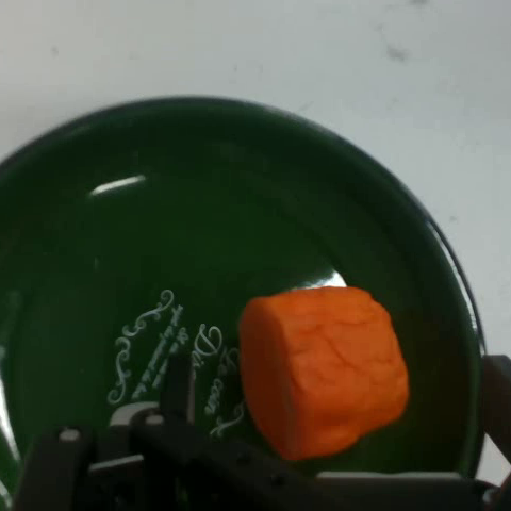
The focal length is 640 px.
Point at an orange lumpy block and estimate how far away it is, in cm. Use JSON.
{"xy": [325, 367], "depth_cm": 21.9}
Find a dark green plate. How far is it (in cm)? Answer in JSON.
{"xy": [92, 267], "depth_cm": 28.1}
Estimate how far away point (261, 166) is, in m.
0.296
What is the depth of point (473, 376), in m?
0.247
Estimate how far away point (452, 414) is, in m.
0.249
